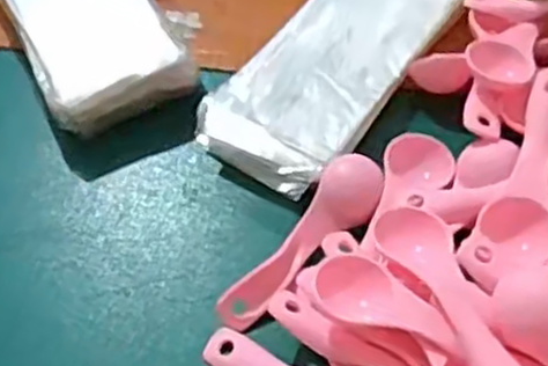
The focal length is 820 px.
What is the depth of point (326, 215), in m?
0.406
